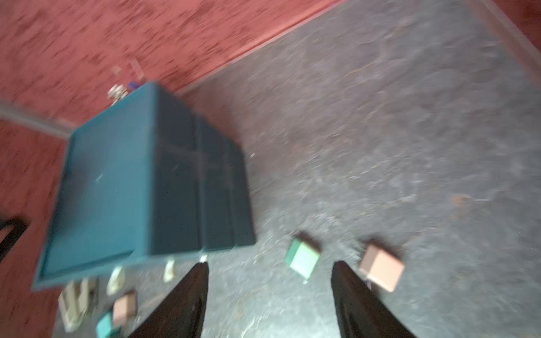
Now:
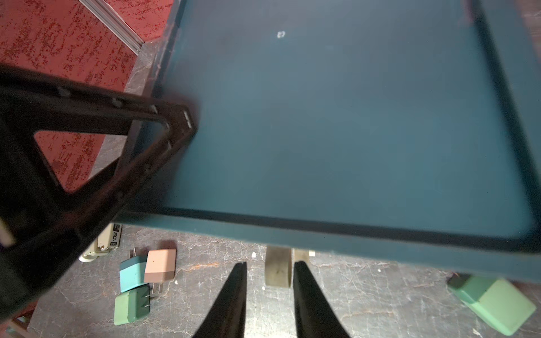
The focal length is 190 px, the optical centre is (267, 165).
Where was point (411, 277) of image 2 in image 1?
[271, 258]
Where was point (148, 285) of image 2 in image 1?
[120, 328]
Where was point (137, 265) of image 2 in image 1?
[108, 316]
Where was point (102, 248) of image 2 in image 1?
[83, 312]
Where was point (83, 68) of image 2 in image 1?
[49, 175]
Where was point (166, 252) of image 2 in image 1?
[126, 297]
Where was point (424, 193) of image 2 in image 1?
[125, 238]
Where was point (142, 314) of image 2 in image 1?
out of view
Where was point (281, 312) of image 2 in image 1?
hidden
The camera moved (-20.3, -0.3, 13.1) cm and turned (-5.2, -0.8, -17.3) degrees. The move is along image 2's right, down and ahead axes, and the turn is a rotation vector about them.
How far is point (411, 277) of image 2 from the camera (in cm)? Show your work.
Match in image 1: (271, 258)
Lens distortion: small, but non-square pixels can throw off triangulation
Estimated depth ≈ 22.7 cm
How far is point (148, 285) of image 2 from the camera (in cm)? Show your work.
Match in image 1: (120, 328)
Lens distortion: small, but non-square pixels can throw off triangulation
Estimated depth ≈ 33.1 cm
